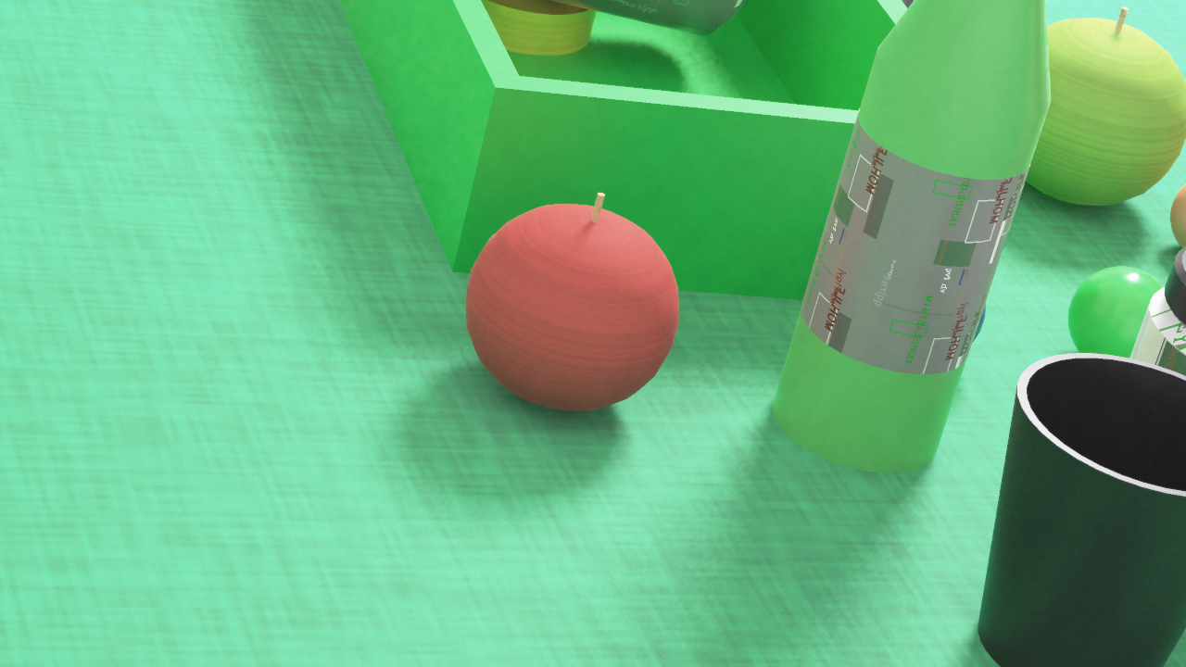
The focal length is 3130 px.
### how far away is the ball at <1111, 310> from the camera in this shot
45.8 in.

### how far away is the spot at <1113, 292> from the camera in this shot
45.9 in.

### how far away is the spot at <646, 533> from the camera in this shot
39.7 in.

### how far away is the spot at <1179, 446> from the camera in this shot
39.4 in.

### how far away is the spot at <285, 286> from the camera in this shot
43.2 in.

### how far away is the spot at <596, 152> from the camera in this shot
44.3 in.

